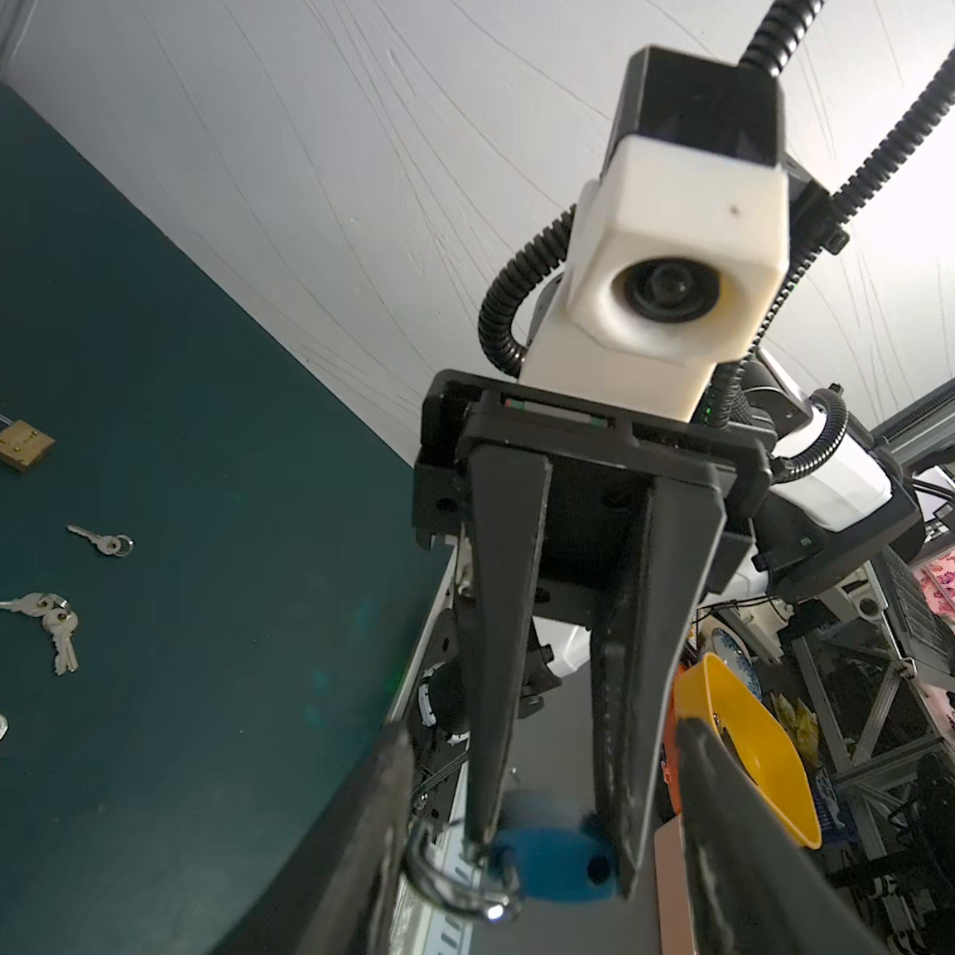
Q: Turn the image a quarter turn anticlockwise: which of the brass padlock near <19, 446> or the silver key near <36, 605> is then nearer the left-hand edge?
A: the brass padlock
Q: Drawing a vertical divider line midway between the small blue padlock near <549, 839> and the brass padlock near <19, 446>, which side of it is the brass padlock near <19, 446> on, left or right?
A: left
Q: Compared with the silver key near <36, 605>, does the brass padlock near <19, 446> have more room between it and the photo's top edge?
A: no
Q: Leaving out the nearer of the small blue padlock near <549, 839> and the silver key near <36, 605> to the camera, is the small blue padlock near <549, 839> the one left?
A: no
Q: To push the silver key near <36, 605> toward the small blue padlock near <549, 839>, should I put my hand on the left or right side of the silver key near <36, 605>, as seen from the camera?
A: left
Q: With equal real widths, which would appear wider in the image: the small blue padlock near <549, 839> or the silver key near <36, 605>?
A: the small blue padlock
